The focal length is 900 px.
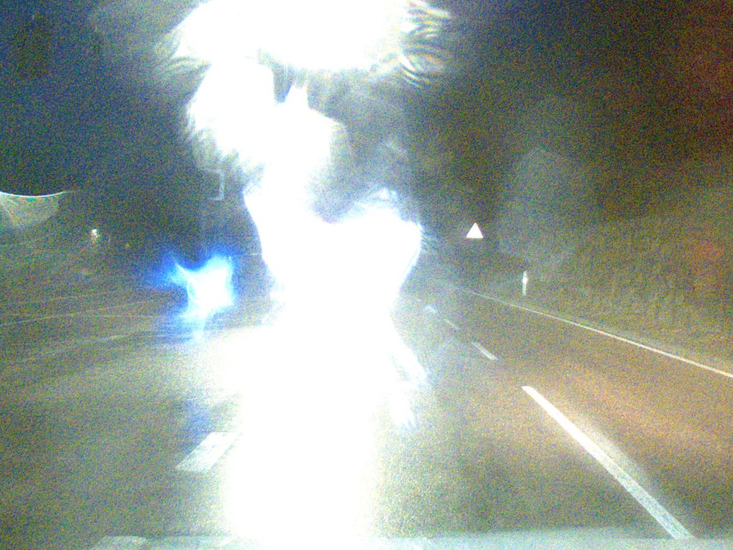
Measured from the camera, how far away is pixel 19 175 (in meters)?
41.8

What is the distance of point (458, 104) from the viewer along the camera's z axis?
46.0 metres

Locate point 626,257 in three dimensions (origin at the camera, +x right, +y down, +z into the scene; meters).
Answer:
(6.69, -0.44, 22.87)

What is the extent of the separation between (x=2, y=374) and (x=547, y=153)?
35053 mm

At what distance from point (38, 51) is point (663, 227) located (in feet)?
47.5

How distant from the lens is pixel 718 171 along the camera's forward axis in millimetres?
26746

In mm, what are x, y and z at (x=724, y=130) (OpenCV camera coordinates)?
(10561, -4065, 25879)

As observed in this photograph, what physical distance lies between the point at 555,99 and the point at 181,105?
23.8 meters

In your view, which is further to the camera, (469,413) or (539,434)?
(469,413)

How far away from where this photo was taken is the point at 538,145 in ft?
156

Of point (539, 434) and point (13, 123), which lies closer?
point (539, 434)

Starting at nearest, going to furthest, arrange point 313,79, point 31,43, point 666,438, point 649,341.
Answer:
point 666,438, point 649,341, point 31,43, point 313,79

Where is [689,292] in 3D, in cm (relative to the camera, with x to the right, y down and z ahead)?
(652, 34, 1780)

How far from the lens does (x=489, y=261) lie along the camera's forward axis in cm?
4642

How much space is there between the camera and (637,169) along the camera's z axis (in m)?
33.4

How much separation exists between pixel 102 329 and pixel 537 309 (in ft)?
42.1

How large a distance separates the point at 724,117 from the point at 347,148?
11.4 m

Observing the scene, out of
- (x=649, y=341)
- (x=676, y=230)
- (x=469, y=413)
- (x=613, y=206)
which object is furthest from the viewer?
(x=613, y=206)

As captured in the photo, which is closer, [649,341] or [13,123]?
[649,341]

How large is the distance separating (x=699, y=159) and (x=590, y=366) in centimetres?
1649

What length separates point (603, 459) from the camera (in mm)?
7228

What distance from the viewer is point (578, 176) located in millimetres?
41346

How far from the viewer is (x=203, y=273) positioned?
20464 millimetres
